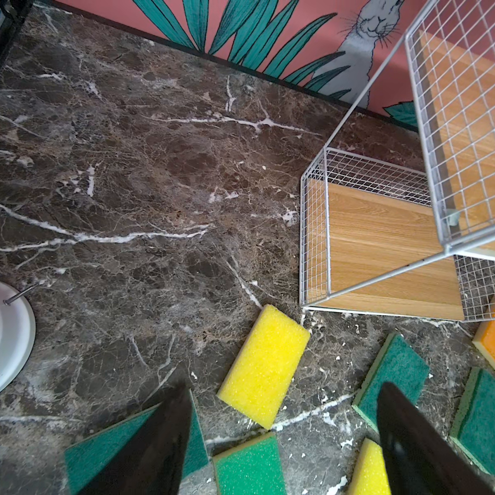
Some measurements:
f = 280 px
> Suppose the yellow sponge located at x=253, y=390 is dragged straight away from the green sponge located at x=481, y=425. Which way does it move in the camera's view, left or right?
Left.
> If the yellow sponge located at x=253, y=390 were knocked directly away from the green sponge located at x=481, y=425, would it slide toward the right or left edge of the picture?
Left.
